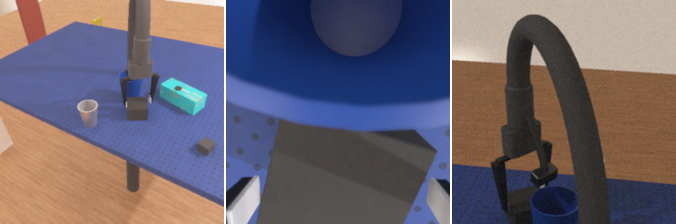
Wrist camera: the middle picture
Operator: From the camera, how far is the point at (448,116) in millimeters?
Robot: 20 millimeters
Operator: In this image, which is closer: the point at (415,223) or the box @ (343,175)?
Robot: The box @ (343,175)
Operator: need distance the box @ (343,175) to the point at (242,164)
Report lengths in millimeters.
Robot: 105 millimeters
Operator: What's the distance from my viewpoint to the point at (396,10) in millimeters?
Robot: 111 millimeters
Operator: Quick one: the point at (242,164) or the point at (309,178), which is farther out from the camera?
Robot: The point at (242,164)
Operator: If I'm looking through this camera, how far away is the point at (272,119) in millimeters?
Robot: 137 millimeters
